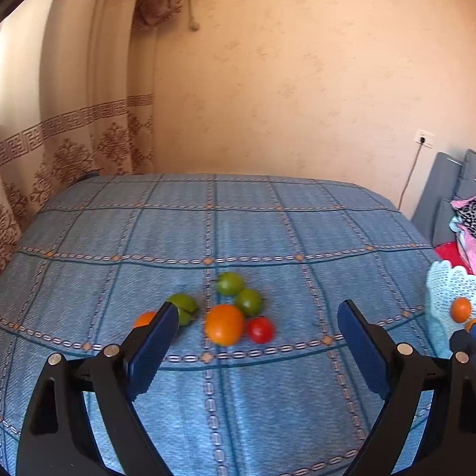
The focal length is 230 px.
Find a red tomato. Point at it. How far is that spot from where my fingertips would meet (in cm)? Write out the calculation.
Where the fingertips would meet: pixel (257, 300), depth ≈ 13.1 cm
Red tomato: pixel (261, 329), depth ≈ 20.3 cm
Ahead = object depth − fingertip depth = 20.3 − 13.1 = 7.2 cm
Right of the fingertips ≈ 0.4 cm
Down from the fingertips ≈ 4.9 cm
Total distance = √(ahead² + right² + down²) = √(7.2² + 0.4² + 4.9²) = 8.7 cm
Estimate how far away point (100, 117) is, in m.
0.48
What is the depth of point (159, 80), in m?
0.76
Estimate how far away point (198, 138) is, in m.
0.97
